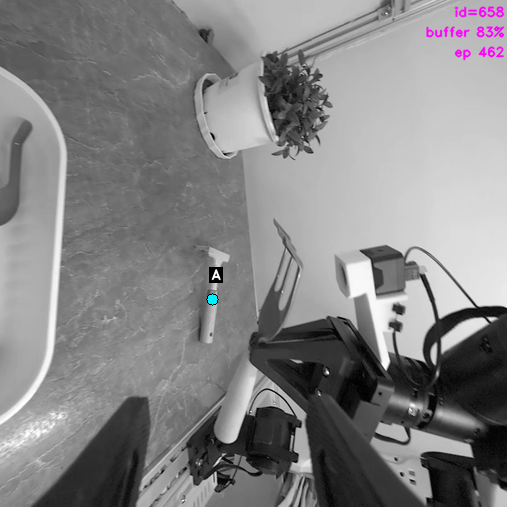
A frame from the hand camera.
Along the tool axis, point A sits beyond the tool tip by 14 in.
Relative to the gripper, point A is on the left.
